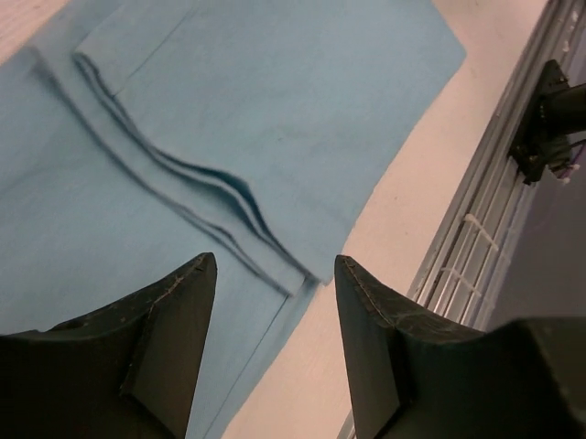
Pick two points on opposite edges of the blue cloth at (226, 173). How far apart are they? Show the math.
True span ≈ 24.8 cm
Edge pixels: (21, 50), (343, 244)
Span in the image = sqrt((343 - 21)^2 + (244 - 50)^2) = 376 px
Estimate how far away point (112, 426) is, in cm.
7.2
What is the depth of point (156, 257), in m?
0.229
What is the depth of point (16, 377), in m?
0.048
